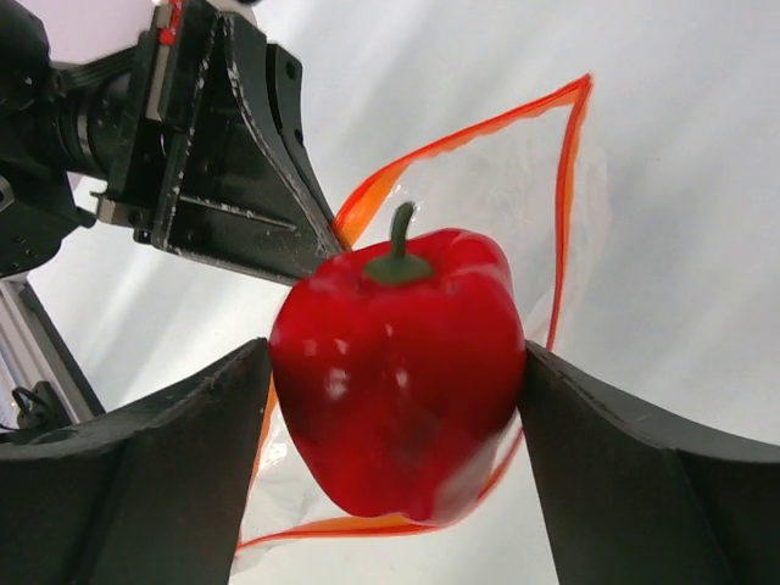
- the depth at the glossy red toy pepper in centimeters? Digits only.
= 12
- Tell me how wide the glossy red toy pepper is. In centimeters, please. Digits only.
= 7
